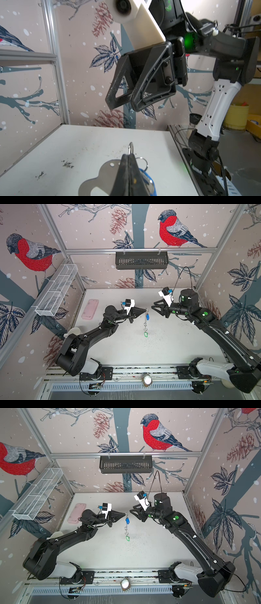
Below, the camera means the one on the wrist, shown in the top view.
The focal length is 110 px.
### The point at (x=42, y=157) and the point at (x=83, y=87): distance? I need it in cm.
approximately 39.9 cm

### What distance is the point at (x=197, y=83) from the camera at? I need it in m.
approximately 0.664 m

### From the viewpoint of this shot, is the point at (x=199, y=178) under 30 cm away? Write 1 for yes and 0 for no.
0

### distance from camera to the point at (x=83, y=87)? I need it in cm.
approximately 72.2 cm

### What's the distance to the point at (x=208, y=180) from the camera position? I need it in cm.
approximately 40.0 cm

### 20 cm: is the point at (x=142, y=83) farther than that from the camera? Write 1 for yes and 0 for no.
0

